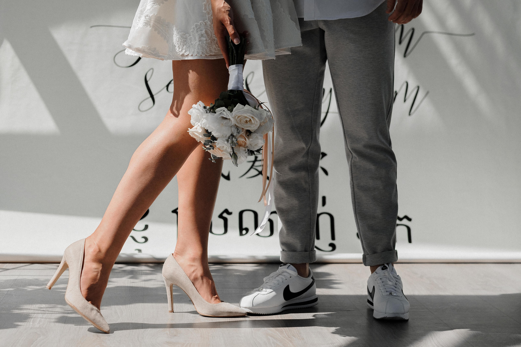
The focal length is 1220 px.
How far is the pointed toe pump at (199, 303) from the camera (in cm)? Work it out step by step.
Endpoints: (168, 255), (245, 315)
Physical size ≈ 28.0 cm
Apparent size = √((245 - 168)² + (315 - 255)²) = 98 px
Depth = focal length × physical size / apparent size = 1220 × 28.0 / 98 = 348.6 cm
